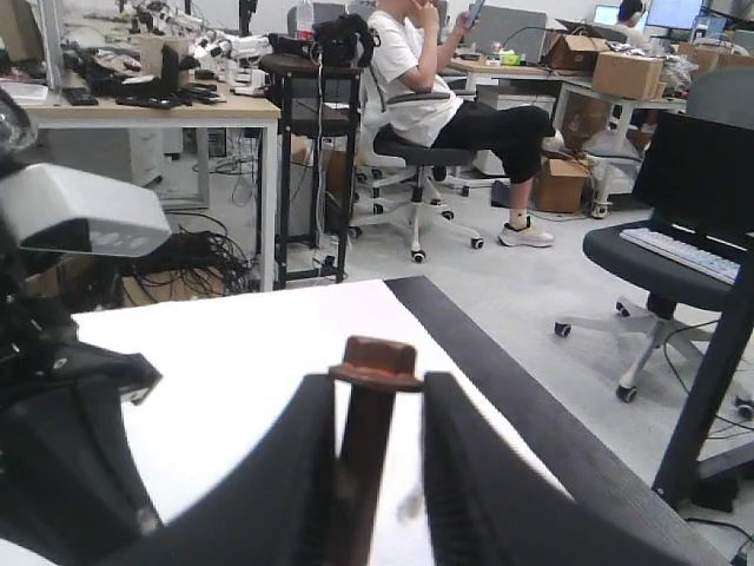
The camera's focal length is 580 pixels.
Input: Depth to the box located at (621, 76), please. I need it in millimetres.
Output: 2743 millimetres
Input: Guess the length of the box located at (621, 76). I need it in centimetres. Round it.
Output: 29 centimetres
